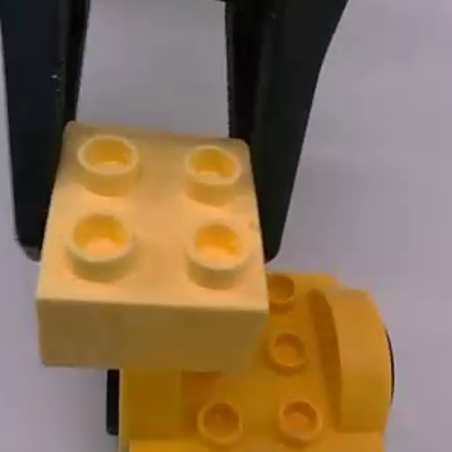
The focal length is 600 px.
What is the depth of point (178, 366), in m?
0.09
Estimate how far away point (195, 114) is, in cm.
21.5
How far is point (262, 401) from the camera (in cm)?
12.1
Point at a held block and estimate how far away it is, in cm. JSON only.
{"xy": [151, 251], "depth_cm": 8.7}
